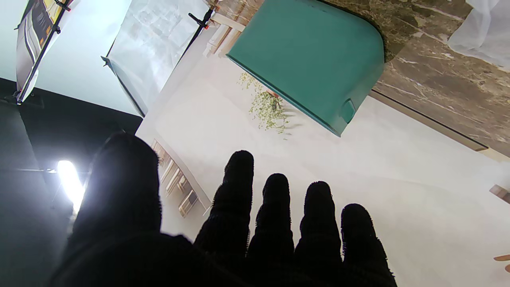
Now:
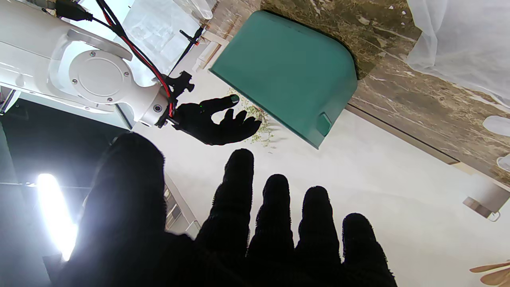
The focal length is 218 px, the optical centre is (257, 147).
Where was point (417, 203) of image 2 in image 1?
[440, 191]
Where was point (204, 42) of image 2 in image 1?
[213, 25]
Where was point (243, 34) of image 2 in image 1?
[261, 15]
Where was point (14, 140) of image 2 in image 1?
[32, 128]
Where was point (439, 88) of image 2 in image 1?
[481, 71]
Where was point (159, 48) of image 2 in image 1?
[166, 33]
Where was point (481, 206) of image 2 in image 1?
[509, 194]
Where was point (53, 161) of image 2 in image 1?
[70, 148]
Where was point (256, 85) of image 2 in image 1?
[277, 71]
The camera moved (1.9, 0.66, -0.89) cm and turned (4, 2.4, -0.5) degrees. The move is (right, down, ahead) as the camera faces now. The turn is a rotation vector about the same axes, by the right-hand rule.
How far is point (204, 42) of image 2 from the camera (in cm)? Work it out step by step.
Same point in image 1: (213, 25)
Lens distortion: small
With the camera's turn undone = (213, 25) rotated by (-4, -2.4, 0.5) degrees = (206, 43)
Parallax in x = 206 - 204 = 2 px, too small to triangulate
Estimated depth ~ 118.4 cm
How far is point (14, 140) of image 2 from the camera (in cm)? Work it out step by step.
Same point in image 1: (32, 128)
Lens distortion: too large to triangulate
Estimated depth ~ 265.3 cm
